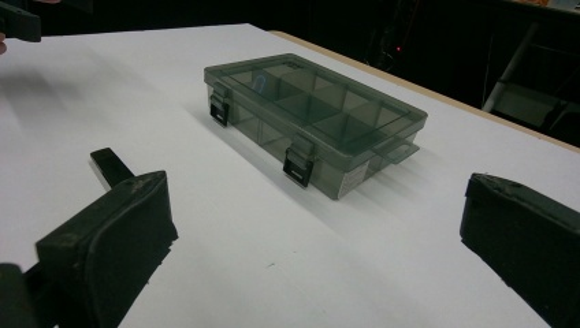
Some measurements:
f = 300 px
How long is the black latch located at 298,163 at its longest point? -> 3.9cm end to end.
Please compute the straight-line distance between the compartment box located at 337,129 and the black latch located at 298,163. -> Approximately 6.1cm.
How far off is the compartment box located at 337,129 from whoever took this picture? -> Roughly 27.6cm from the viewpoint.
